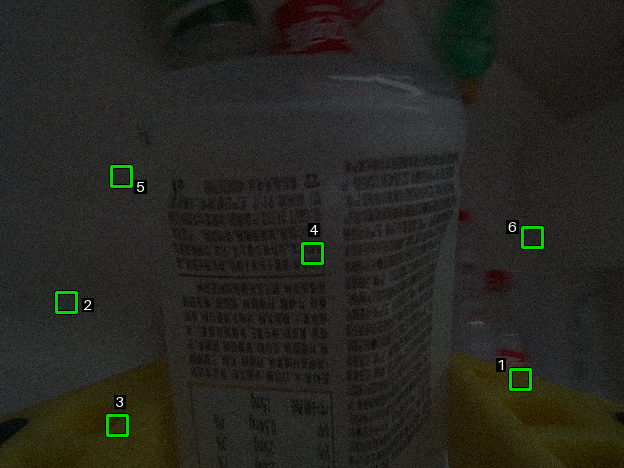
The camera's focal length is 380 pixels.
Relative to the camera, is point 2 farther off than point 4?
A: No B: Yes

B

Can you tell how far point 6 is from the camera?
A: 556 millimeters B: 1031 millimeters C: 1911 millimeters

A

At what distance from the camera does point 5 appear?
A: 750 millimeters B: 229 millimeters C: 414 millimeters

B

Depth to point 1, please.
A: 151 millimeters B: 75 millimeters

B

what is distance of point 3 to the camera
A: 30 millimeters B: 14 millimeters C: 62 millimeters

C

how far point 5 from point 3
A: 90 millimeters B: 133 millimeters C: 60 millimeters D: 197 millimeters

D

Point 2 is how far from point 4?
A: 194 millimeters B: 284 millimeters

A

